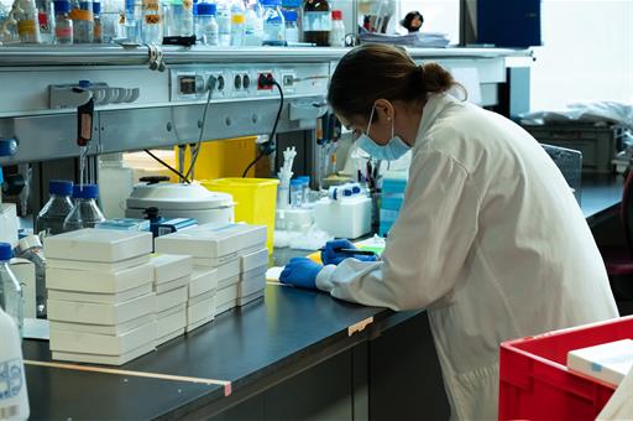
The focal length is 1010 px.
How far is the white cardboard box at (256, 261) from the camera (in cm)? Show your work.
Opposite edges: (240, 264), (268, 256)
Actual size ≈ 6.7 cm
Apparent size = √((268 - 240)² + (264 - 256)²) = 29 px
Distance from the camera = focal length · actual size / apparent size = 1010 · 6.7 / 29 = 233.3 cm
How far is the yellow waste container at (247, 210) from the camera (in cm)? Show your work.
Opposite edges: (200, 181), (272, 252)
Actual size ≈ 29.2 cm
Apparent size = √((272 - 200)² + (252 - 181)²) = 101 px
Distance from the camera = focal length · actual size / apparent size = 1010 · 29.2 / 101 = 292.0 cm
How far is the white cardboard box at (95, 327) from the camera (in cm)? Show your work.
Opposite edges: (49, 330), (155, 322)
Actual size ≈ 19.4 cm
Apparent size = √((155 - 49)² + (330 - 322)²) = 106 px
Distance from the camera = focal length · actual size / apparent size = 1010 · 19.4 / 106 = 184.8 cm
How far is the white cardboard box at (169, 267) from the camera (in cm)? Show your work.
Opposite edges: (150, 262), (192, 262)
Actual size ≈ 8.2 cm
Apparent size = 192 - 150 = 42 px
Distance from the camera = focal length · actual size / apparent size = 1010 · 8.2 / 42 = 197.2 cm
